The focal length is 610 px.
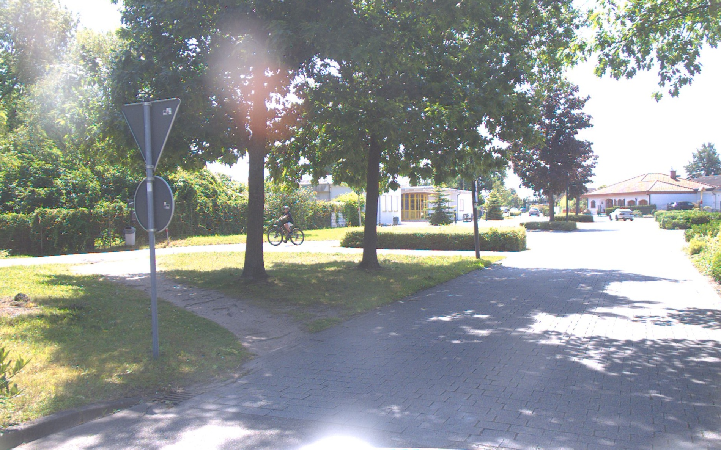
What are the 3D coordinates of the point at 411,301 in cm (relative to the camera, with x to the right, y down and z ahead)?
(92, 129, 1091)

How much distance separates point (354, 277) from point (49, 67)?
23.7ft

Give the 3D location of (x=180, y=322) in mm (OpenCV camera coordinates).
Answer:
(-2629, 1350, 8973)

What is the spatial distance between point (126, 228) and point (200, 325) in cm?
1861

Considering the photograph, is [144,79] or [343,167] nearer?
[144,79]

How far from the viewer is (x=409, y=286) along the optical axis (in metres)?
12.5

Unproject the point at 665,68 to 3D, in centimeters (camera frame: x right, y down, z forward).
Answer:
(594, -290, 1185)

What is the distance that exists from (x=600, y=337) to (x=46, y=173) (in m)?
25.8

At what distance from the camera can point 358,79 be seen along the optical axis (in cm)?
1300

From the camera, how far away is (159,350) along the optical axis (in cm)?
678

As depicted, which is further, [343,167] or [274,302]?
[343,167]

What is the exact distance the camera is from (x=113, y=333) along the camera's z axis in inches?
312

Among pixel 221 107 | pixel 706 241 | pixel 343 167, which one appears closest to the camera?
pixel 221 107

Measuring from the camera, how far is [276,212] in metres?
32.4

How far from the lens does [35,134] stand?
2913 cm

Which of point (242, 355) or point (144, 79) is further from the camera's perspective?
point (144, 79)

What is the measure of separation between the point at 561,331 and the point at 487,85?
6.52 m

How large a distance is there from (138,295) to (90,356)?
5.10 metres

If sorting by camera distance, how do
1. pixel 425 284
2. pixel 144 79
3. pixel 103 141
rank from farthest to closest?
1. pixel 103 141
2. pixel 425 284
3. pixel 144 79

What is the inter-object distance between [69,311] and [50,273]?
6107mm

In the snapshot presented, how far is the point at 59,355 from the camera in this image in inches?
269

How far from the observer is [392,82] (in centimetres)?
1268

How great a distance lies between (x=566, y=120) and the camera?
42.7 metres
